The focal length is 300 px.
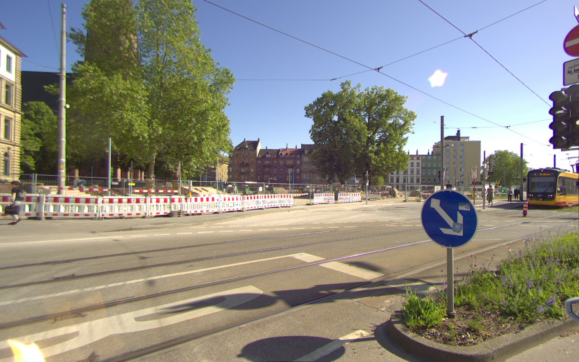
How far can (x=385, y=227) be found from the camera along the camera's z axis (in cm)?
1098

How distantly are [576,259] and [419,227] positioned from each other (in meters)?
3.66

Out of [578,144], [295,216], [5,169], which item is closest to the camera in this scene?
[578,144]

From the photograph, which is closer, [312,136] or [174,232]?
[174,232]

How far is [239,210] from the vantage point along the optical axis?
18980 mm

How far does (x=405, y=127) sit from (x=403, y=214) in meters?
46.3

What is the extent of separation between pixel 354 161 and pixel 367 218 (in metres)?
41.5

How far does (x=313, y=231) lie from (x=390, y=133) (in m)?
48.9

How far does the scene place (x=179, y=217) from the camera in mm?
14166

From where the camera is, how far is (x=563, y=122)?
5327 millimetres

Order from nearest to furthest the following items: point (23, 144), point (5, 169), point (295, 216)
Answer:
point (295, 216)
point (5, 169)
point (23, 144)

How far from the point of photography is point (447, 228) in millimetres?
3137

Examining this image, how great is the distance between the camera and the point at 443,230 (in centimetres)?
313

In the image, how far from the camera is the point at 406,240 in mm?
8342

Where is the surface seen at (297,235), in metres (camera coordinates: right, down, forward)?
(0.17, 1.49, 8.84)

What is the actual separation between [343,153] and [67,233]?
53654mm

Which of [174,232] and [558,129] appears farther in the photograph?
[174,232]

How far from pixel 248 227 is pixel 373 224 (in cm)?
498

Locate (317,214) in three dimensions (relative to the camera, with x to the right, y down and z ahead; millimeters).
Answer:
(1398, 1644, 15985)

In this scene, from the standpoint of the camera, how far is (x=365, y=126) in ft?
199

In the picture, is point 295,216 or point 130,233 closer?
point 130,233

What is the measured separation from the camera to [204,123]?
2845 centimetres

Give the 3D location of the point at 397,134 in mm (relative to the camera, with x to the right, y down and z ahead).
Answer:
(18953, -8358, 53500)
